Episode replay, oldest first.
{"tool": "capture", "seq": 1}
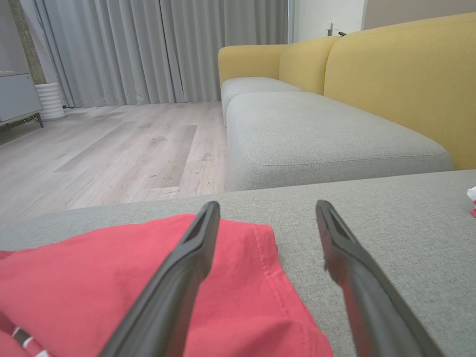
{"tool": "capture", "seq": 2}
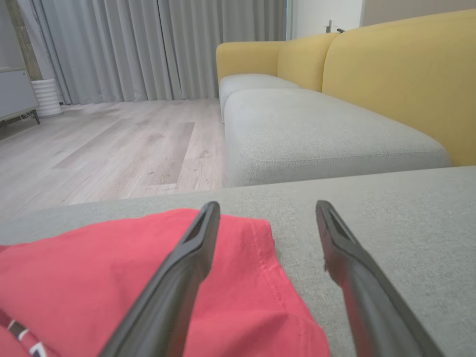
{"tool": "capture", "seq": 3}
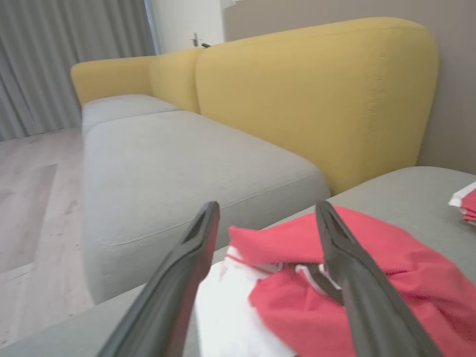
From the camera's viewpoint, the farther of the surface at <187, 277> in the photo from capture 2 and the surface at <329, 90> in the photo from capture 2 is the surface at <329, 90> in the photo from capture 2.
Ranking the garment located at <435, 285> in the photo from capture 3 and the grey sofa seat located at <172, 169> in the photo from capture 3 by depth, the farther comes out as the grey sofa seat.
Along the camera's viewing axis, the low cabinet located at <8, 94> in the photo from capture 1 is 202.8 cm out.
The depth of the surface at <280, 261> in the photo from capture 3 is 22.2 cm.
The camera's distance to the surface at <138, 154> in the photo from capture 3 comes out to 73.0 cm.
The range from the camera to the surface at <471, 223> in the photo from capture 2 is 21.6 cm.
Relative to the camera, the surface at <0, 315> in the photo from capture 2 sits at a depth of 14.3 cm.
